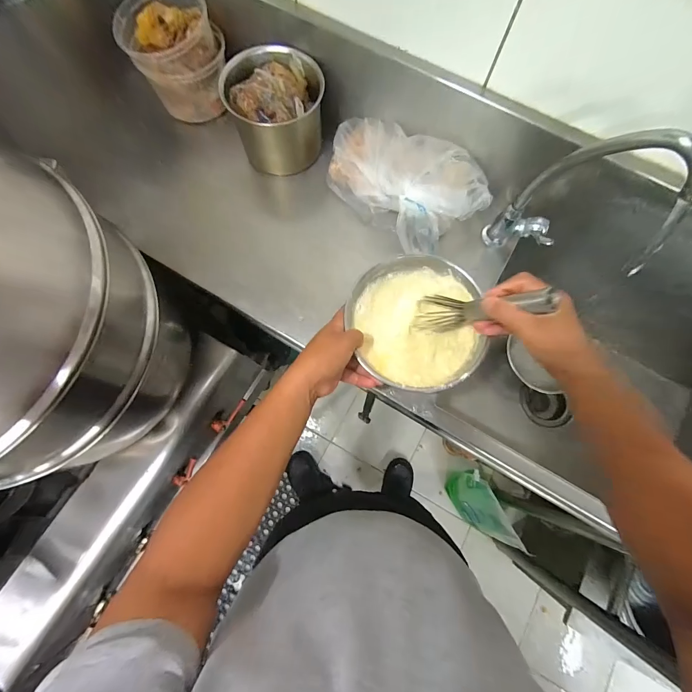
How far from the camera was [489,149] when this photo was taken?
521mm

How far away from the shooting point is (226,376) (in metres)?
0.665

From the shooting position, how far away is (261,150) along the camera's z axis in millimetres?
554

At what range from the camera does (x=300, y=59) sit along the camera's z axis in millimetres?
515

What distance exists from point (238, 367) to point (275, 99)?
464 mm

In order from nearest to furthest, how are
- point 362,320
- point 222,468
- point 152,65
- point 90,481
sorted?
point 222,468
point 362,320
point 152,65
point 90,481

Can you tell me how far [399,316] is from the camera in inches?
18.64

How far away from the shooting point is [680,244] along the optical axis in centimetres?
49.5

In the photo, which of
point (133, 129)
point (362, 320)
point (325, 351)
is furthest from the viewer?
point (133, 129)

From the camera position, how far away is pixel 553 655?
115.5 cm

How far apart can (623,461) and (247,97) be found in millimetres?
642

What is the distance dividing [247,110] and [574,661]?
186.5 cm

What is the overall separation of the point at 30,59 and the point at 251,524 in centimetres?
77.0

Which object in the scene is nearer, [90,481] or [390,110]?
[390,110]

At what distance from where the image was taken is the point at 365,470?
127.0cm

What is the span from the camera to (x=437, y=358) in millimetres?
457

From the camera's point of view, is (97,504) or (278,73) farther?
(97,504)

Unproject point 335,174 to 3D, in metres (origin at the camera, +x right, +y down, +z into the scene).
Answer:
(-0.017, -0.283, 0.541)

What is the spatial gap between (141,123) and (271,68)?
329 mm

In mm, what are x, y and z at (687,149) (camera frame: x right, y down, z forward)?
(319, -184, 306)

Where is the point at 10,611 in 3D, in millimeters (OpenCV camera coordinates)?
(-558, 441, 544)

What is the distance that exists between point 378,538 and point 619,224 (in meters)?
0.587

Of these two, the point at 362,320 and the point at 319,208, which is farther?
the point at 319,208
